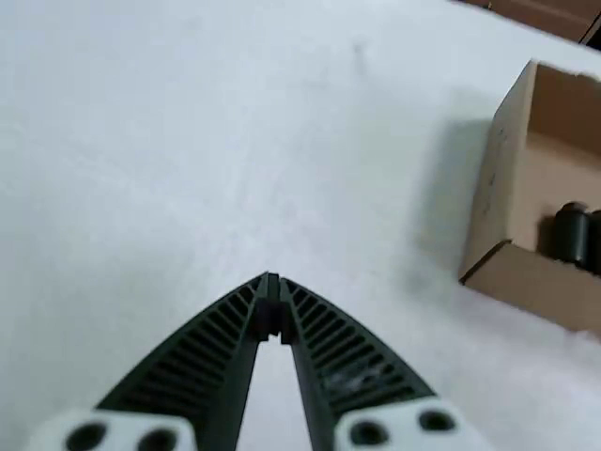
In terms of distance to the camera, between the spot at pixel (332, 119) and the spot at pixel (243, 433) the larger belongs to the spot at pixel (332, 119).
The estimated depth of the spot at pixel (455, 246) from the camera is 26 centimeters.
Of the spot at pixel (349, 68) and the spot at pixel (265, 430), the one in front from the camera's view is the spot at pixel (265, 430).
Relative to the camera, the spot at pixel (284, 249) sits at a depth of 24 centimeters.
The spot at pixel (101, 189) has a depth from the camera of 25 centimeters.
